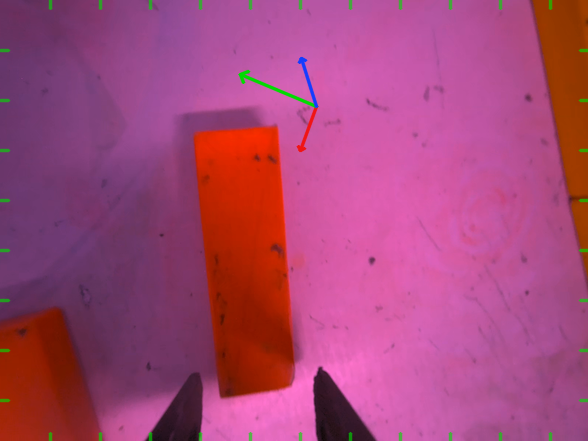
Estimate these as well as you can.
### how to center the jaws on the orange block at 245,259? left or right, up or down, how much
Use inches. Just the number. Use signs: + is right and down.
-0.2, -1.8

